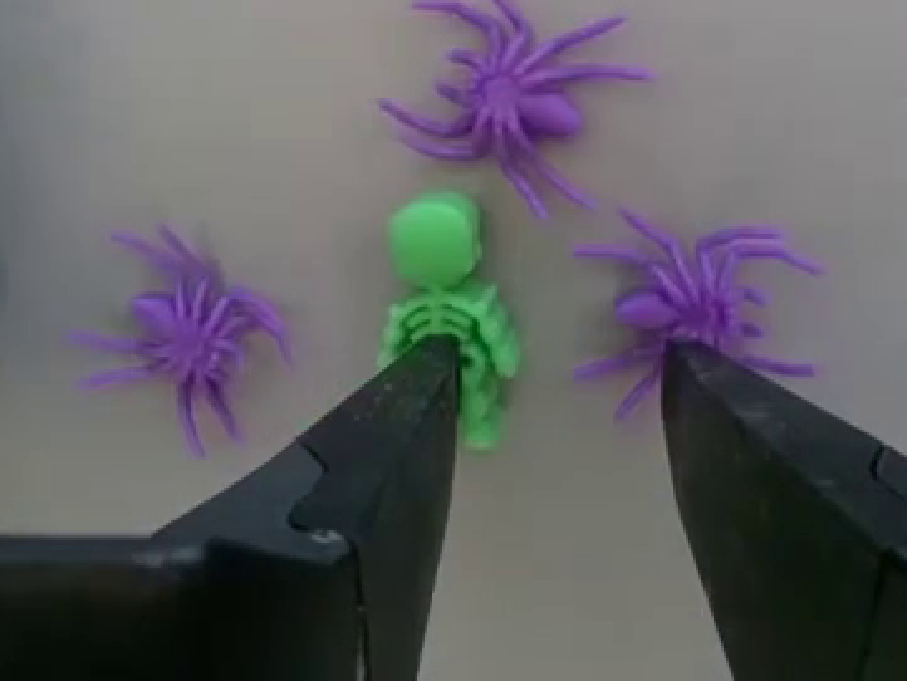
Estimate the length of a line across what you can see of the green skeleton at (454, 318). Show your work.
Actual size ≈ 1.7 cm
Edges: (391, 314), (508, 323)
Size in pixels = sqrt((508 - 391)^2 + (323 - 314)^2) = 117 px
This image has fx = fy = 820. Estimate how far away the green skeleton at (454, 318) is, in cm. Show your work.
Depth = focal length * actual size / size in pixels = 820 * 1.7 / 117 = 11.9 cm
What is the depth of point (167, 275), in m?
0.13
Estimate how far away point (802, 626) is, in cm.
6.6
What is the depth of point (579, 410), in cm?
12.4
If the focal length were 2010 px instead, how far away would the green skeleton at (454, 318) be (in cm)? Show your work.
Depth = focal length * actual size / size in pixels = 2010 * 1.7 / 117 = 29.2 cm
